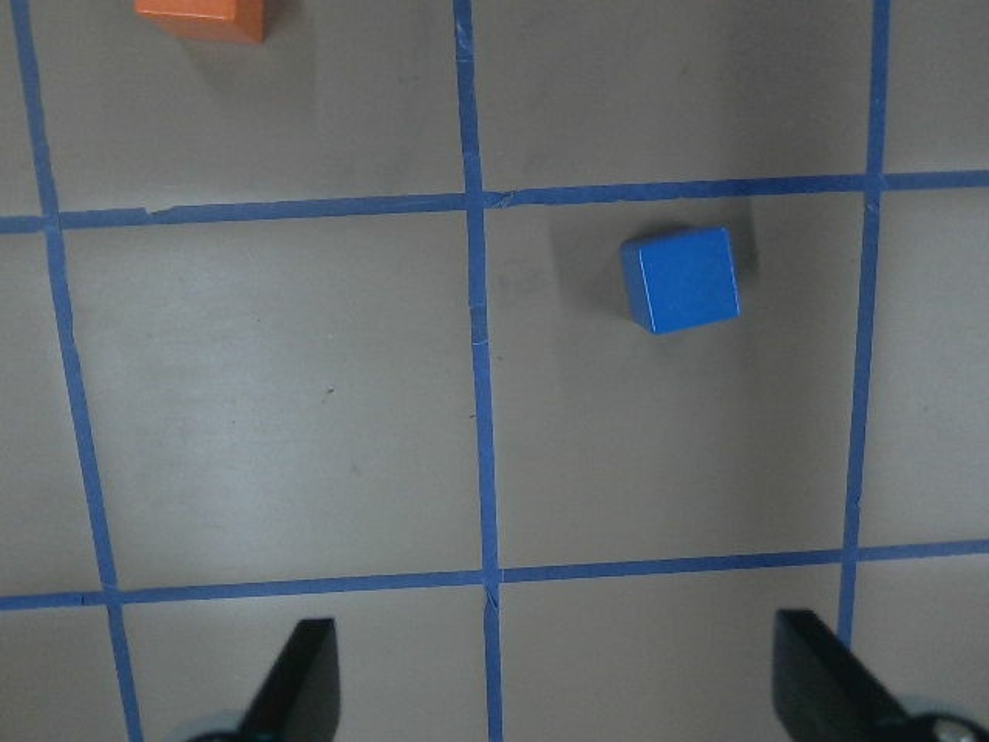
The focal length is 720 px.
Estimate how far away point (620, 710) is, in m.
0.495
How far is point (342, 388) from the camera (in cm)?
44.1
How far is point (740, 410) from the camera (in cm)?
45.3
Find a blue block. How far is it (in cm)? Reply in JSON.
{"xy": [682, 285], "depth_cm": 38.5}
